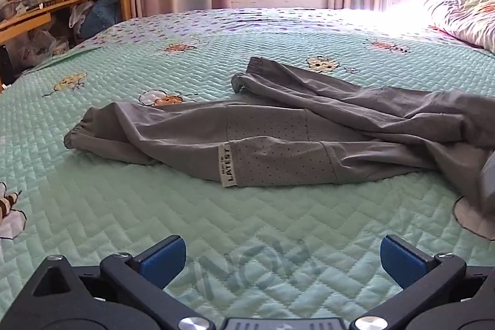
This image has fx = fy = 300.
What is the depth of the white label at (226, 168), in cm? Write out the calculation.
Actual span ≈ 4.0 cm
Edge pixels: (222, 144), (229, 186)
Apparent span = √((229 − 222)² + (186 − 144)²) = 43 px
Distance from the camera = focal length × actual span ÷ apparent span = 300 × 4.0 ÷ 43 = 27.9 cm
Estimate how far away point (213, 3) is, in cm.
208.1
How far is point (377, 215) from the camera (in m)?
0.24
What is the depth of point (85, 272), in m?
0.08
